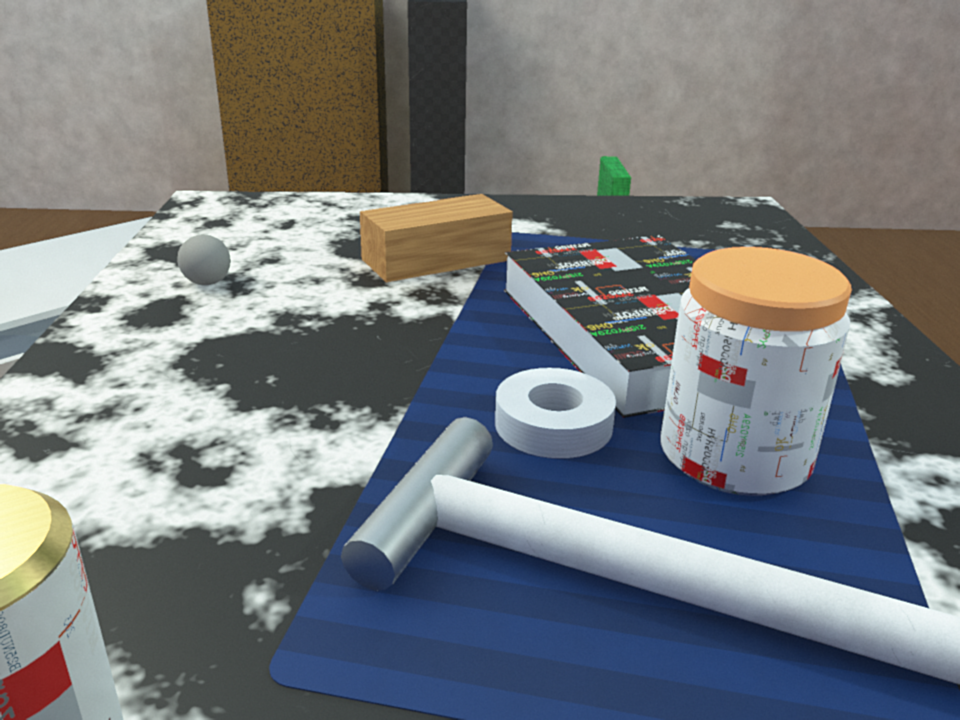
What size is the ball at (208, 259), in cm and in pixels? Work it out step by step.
Physical size ≈ 3.9 cm
Endpoints: (177, 259), (230, 259)
Apparent size = 230 - 177 = 53 px
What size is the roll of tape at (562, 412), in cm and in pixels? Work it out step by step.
Physical size ≈ 6.5 cm
Endpoints: (496, 410), (613, 415)
Apparent size = sqrt((613 - 496)^2 + (415 - 410)^2) = 117 px
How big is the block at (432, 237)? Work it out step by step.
Physical size ≈ 12.6 cm
Endpoints: (361, 248), (511, 227)
Apparent size = sqrt((511 - 361)^2 + (248 - 227)^2) = 151 px
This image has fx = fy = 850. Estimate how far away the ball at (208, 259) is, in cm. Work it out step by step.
Depth = focal length * physical size / apparent size = 850 * 3.9 / 53 = 62.5 cm
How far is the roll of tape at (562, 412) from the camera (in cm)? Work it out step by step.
Depth = focal length * physical size / apparent size = 850 * 6.5 / 117 = 47.2 cm
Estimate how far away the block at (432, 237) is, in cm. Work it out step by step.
Depth = focal length * physical size / apparent size = 850 * 12.6 / 151 = 70.9 cm
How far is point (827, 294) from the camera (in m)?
0.40
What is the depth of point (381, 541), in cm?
36.6
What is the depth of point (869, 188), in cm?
311.8
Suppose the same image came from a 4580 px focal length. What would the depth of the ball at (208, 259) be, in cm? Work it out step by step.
Depth = focal length * physical size / apparent size = 4580 * 3.9 / 53 = 337.0 cm
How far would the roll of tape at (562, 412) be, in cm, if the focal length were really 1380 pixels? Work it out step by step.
Depth = focal length * physical size / apparent size = 1380 * 6.5 / 117 = 76.7 cm
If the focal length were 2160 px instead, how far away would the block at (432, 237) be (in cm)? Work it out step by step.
Depth = focal length * physical size / apparent size = 2160 * 12.6 / 151 = 180.2 cm
